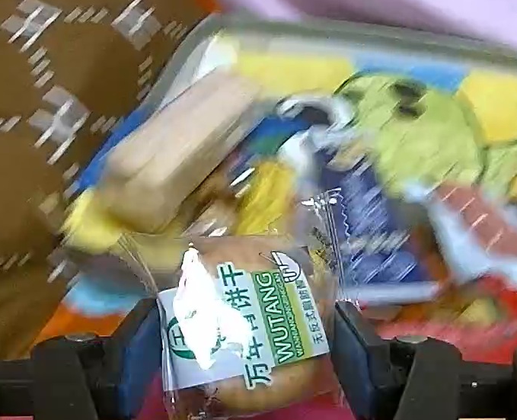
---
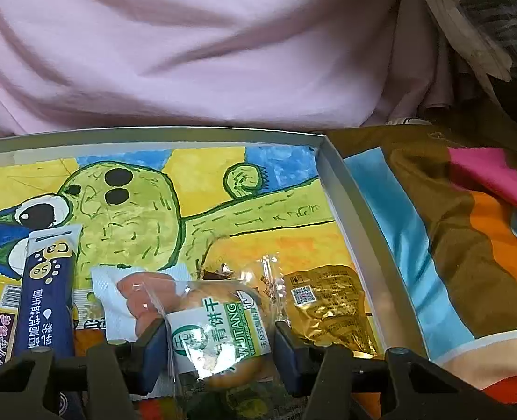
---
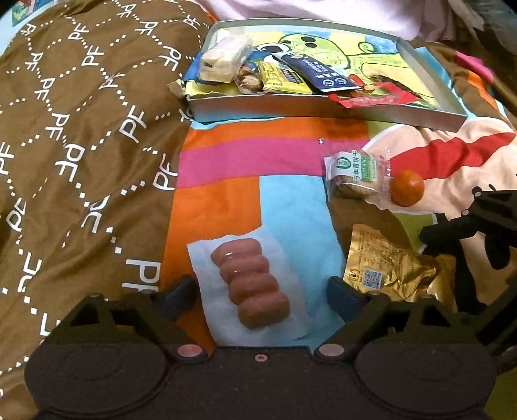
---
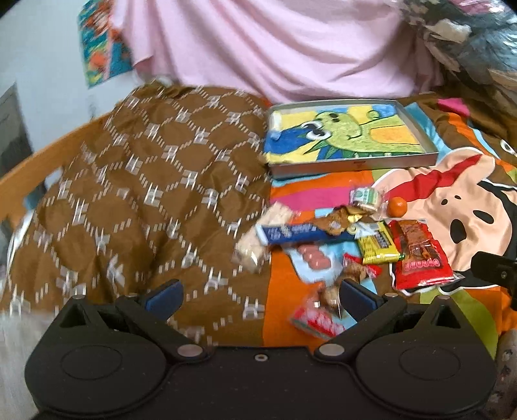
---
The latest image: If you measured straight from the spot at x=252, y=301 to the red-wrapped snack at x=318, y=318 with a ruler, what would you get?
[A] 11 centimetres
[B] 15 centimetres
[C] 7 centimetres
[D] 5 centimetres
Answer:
C
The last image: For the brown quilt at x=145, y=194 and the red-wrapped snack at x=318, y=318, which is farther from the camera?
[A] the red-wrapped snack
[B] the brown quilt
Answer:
B
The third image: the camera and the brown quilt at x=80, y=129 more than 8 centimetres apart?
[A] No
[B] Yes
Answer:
B
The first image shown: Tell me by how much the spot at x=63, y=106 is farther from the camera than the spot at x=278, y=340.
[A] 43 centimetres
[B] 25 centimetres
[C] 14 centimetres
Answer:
C
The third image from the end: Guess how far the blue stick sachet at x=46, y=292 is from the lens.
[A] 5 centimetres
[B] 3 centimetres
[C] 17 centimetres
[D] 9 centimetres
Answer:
C
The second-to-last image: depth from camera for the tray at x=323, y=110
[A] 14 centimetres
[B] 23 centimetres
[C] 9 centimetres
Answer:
B
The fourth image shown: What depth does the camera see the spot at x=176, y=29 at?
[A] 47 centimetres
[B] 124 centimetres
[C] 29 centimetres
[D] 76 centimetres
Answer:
A
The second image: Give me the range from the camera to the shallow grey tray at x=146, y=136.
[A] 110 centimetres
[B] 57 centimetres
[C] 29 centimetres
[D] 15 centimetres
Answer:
C
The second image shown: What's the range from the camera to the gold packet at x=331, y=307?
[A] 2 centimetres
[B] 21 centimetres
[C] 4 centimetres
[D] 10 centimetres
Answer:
B
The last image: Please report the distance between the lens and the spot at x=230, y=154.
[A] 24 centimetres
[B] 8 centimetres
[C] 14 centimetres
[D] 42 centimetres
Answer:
D
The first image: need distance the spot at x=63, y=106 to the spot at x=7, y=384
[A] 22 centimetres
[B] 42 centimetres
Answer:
A
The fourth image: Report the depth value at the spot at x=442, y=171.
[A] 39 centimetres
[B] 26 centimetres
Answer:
A
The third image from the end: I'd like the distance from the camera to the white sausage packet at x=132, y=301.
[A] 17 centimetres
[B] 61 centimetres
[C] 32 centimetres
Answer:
A
